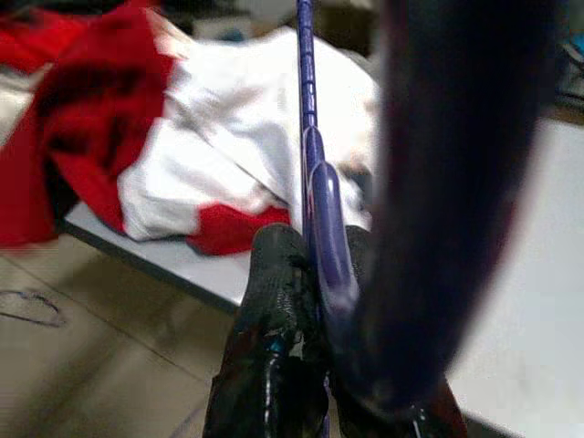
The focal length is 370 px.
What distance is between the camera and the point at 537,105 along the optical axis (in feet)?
0.162

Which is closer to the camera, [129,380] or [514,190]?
[514,190]

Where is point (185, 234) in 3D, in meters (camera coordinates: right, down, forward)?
(-0.079, 0.014, 0.263)

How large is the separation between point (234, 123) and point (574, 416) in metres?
0.293

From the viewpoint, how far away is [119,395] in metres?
0.878

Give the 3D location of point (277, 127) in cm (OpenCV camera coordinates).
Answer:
(-1.3, -7.0, 29.1)

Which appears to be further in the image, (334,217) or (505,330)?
(505,330)

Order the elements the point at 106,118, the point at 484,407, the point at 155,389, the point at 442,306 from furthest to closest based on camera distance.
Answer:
the point at 155,389 > the point at 106,118 > the point at 484,407 > the point at 442,306

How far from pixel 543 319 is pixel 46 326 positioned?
46.34 inches

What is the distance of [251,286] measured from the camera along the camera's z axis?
6.8 cm

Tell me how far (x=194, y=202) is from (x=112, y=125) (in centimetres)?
12.5

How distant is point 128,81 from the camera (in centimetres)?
32.6

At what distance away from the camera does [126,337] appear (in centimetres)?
100.4

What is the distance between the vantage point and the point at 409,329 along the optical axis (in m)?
0.061

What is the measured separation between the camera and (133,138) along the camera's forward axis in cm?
31.0

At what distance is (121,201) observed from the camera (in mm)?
279

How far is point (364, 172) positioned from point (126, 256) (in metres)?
0.193
